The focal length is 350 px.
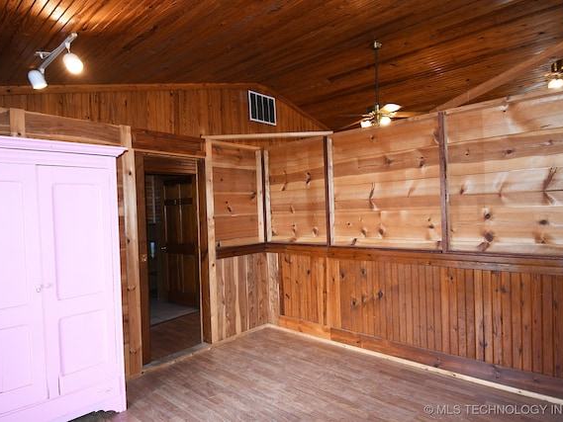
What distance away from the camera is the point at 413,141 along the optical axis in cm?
316

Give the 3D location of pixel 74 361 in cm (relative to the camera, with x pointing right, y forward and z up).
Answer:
(-142, 246, -103)

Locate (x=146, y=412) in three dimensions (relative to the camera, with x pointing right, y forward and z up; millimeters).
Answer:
(-996, 2643, -1495)

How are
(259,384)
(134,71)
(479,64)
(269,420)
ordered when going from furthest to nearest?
(479,64), (134,71), (259,384), (269,420)

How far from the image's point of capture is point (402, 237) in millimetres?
3260

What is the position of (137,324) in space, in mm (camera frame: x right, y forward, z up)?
(-1313, 3247, -1035)

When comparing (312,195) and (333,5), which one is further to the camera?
(312,195)

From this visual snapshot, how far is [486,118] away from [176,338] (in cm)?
390

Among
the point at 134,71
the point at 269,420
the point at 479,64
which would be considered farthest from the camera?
the point at 479,64

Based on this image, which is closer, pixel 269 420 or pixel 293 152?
pixel 269 420

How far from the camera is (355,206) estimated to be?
3598 mm

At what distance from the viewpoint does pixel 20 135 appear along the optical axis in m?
2.59

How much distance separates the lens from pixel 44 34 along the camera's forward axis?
2.63m

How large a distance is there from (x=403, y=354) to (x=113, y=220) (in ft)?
9.08

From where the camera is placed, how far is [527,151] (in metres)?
2.58

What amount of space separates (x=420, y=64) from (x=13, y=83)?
433cm

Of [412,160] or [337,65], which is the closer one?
[412,160]

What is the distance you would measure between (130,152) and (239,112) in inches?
77.0

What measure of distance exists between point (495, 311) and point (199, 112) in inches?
147

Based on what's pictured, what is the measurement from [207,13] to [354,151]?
1.81m

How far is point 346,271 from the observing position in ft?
12.2

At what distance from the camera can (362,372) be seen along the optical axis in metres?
3.13

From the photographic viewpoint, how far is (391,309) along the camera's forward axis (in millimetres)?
3367
